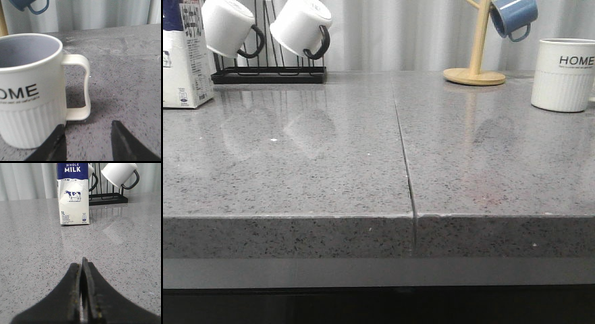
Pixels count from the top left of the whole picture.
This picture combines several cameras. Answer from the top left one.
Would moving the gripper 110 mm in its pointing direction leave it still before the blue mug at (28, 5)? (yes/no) yes
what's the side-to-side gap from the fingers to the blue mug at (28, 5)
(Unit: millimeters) 105 mm to the left
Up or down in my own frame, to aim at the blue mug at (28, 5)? up
